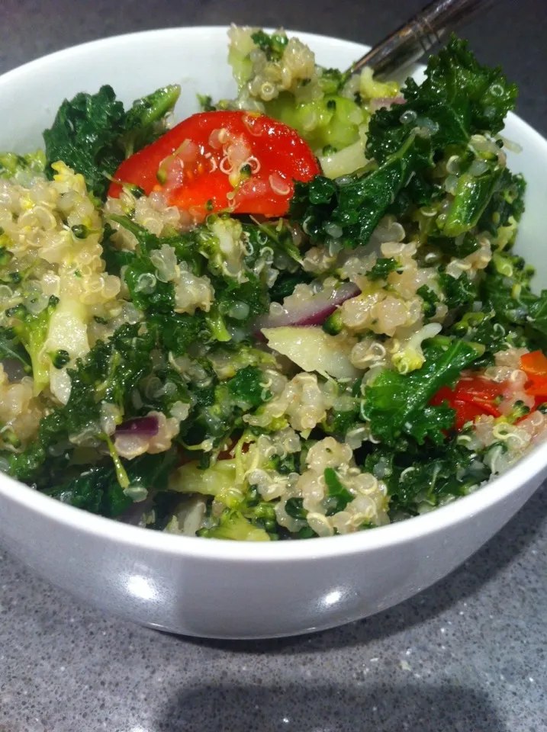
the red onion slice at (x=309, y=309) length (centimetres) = 3
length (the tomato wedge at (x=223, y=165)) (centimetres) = 5
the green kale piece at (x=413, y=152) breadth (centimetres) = 4
